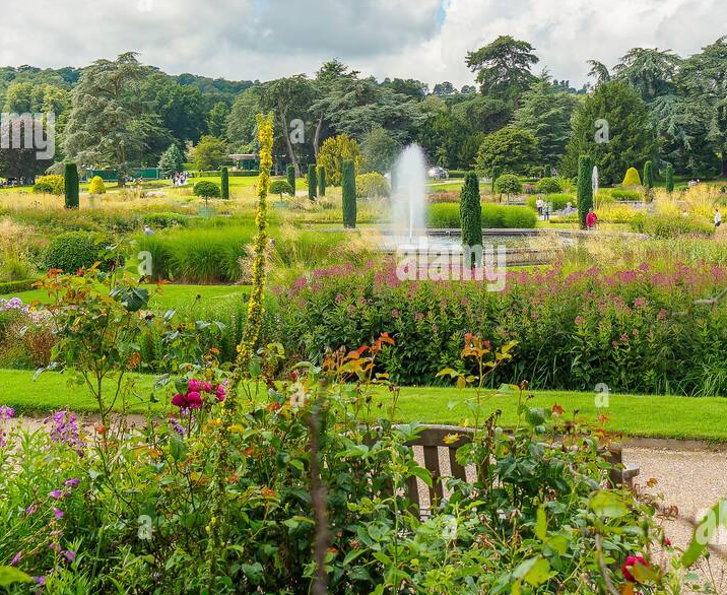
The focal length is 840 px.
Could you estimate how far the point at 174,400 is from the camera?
2.59 metres

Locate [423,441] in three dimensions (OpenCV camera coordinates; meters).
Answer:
(0.24, 0.56, 3.30)

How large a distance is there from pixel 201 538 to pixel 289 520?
37 centimetres

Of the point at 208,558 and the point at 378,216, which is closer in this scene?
the point at 208,558

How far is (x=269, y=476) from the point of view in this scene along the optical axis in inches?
96.8

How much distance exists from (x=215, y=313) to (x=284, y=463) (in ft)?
19.6

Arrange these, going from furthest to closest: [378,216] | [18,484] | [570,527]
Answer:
[378,216]
[18,484]
[570,527]

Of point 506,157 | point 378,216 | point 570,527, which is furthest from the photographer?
point 506,157

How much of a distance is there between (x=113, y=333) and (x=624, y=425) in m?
3.62

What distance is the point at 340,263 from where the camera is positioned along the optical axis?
10027 millimetres

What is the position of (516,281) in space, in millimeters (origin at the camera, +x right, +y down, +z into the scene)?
(1455, -149, 7903)

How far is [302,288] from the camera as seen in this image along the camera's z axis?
804 cm

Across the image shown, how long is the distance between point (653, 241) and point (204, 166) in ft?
113

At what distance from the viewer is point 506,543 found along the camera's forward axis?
7.42 feet

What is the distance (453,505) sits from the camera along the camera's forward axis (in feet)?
7.25

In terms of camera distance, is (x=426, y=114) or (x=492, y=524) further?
(x=426, y=114)

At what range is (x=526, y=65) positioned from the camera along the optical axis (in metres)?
47.8

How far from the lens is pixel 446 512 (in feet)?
7.47

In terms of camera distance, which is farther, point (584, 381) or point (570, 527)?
point (584, 381)

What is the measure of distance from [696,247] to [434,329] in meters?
5.57

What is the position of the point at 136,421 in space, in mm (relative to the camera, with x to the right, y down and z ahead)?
(-1739, 966, 6730)

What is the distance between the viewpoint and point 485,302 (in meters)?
7.50

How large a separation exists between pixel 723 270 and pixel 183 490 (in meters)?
6.81
